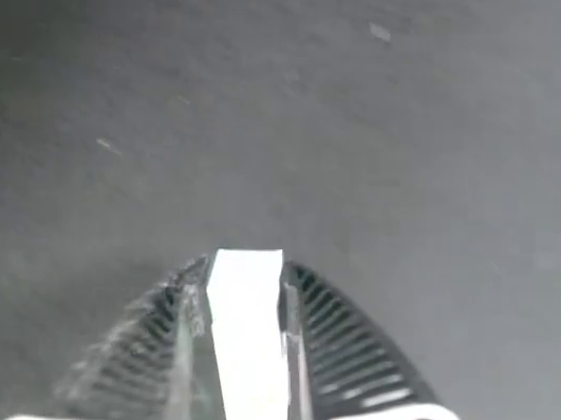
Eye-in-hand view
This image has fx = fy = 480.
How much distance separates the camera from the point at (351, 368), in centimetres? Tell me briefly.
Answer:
From the viewpoint of this photo, the point at (351, 368) is 9.5 centimeters away.
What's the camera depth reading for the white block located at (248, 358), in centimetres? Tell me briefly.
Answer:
The white block located at (248, 358) is at a depth of 12.8 centimeters.
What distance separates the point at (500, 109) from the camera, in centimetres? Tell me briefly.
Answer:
The point at (500, 109) lies at roughly 19.3 centimeters from the camera.
